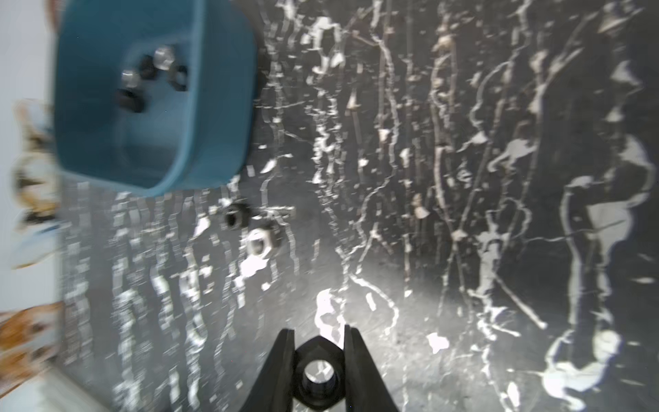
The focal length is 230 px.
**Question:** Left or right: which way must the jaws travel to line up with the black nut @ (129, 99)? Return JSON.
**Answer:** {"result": "left"}

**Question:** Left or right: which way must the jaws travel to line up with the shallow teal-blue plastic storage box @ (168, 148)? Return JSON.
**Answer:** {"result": "left"}

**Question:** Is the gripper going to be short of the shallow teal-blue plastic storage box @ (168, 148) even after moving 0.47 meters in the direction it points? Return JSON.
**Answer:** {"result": false}

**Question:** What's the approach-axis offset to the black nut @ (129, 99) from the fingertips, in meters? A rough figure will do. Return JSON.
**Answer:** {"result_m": 0.23}

